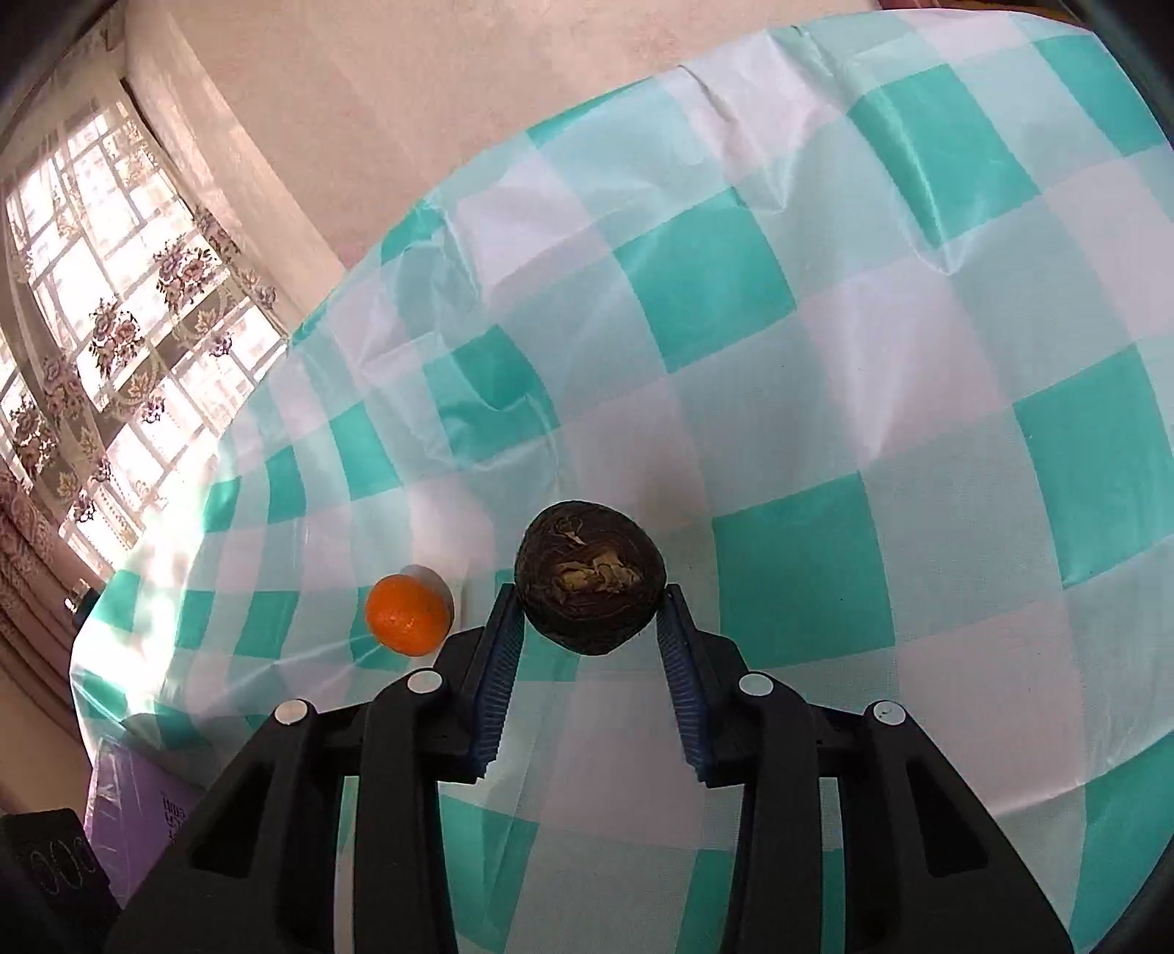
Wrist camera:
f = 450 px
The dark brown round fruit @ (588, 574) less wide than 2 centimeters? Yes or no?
no

